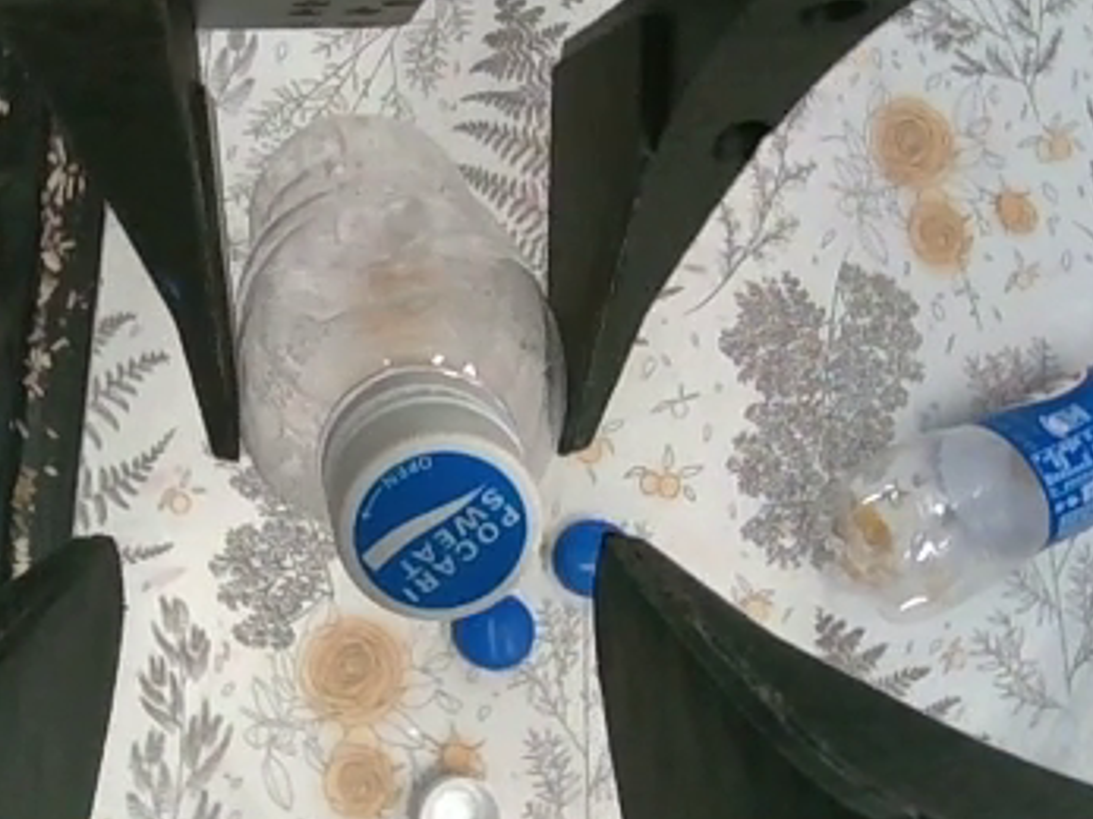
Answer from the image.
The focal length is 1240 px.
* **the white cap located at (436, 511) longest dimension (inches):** 1.6
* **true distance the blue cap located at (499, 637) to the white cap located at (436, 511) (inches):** 12.1
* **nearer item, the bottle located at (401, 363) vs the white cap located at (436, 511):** white cap
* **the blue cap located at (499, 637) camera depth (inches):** 18.5
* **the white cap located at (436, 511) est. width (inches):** 1.1
